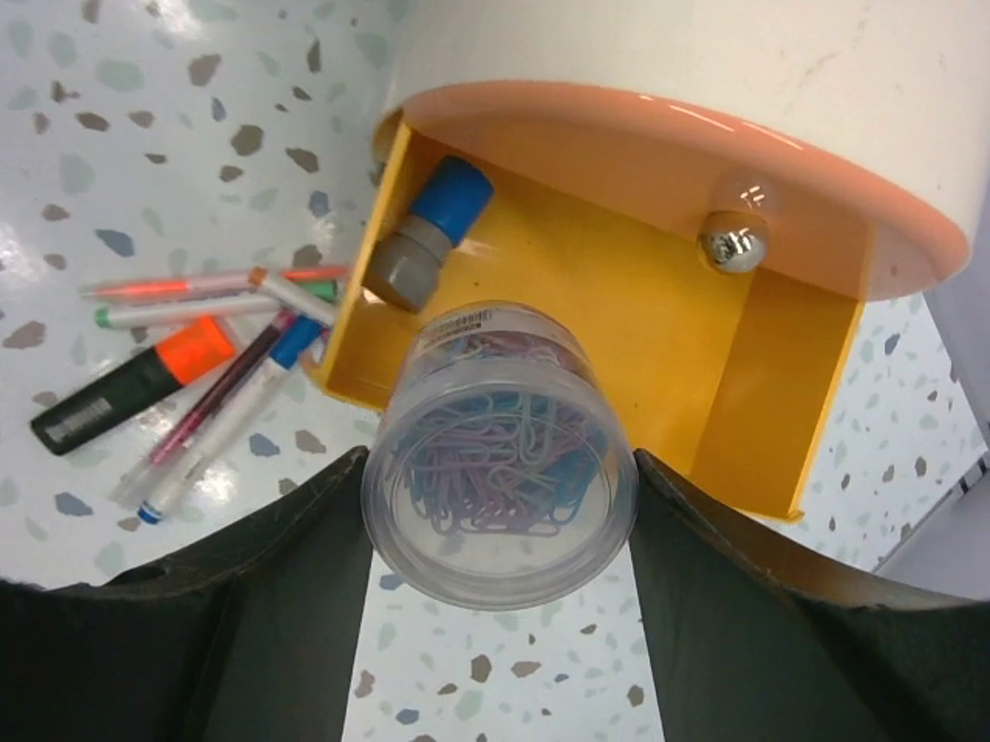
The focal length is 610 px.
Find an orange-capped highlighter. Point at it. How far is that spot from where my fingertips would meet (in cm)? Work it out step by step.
Where the fingertips would meet: at (501, 453), depth ≈ 14.9 cm
Orange-capped highlighter: at (197, 348), depth ≈ 32.8 cm
Forward = object depth − fingertip depth = 32.8 − 14.9 = 17.9 cm
Right of the fingertips ≈ -16.6 cm
Down from the fingertips ≈ -3.5 cm
Straight-line distance = √(forward² + right² + down²) = √(17.9² + (-16.6)² + (-3.5)²) = 24.7 cm
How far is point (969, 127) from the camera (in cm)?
17.4
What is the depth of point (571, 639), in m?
0.450
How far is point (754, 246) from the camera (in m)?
0.197
